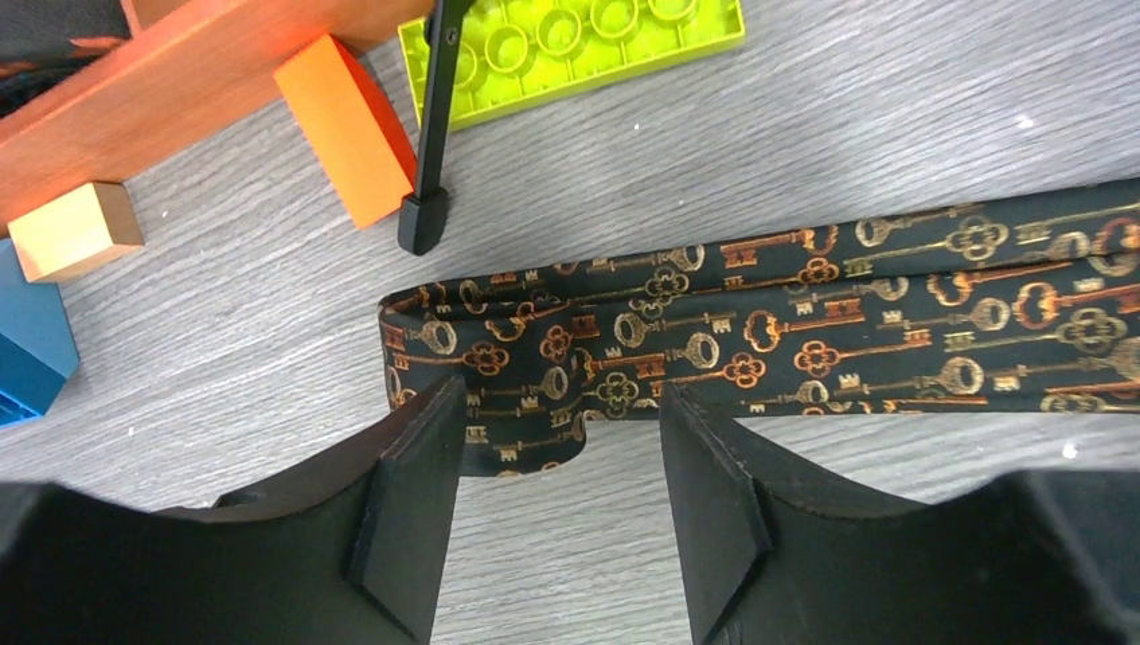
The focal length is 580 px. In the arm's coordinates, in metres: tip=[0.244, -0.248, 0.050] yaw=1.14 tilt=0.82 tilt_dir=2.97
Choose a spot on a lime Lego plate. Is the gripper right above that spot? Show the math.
Lime Lego plate: pixel (547, 50)
Going straight down, the gripper lands at: (558, 394)
Gap right in the picture ≈ -0.008 m
Gap up in the picture ≈ 0.094 m
Picture right, in the arm's axes = (cos(yaw), sin(yaw)) = (cos(1.14), sin(1.14)) = (0.418, 0.909)
Picture up, in the arm's axes = (-sin(yaw), cos(yaw)) = (-0.909, 0.418)
Move = gap right × picture right + gap up × picture up = -0.008 × (0.418, 0.909) + 0.094 × (-0.909, 0.418) = (-0.089, 0.032) m
Goal = tip + move = (0.244, -0.248) + (-0.089, 0.032) = (0.155, -0.216) m
Distance to move = √((-0.089)² + 0.032²) = 0.095 m
Lined up (within 0.02 m)? 0.095 ≥ 0.02, so no
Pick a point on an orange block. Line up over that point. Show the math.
Orange block: pixel (342, 108)
Going straight down, the gripper lands at: (558, 394)
Gap right in the picture ≈ -0.073 m
Gap up in the picture ≈ 0.082 m
Picture right, in the arm's axes = (cos(yaw), sin(yaw)) = (cos(1.14), sin(1.14)) = (0.418, 0.909)
Picture up, in the arm's axes = (-sin(yaw), cos(yaw)) = (-0.909, 0.418)
Move = gap right × picture right + gap up × picture up = -0.073 × (0.418, 0.909) + 0.082 × (-0.909, 0.418) = (-0.105, -0.032) m
Goal = tip + move = (0.244, -0.248) + (-0.105, -0.032) = (0.139, -0.280) m
Distance to move = √((-0.105)² + (-0.032)²) = 0.110 m
Lined up already (within 0.02 m)? 0.110 ≥ 0.02, so no
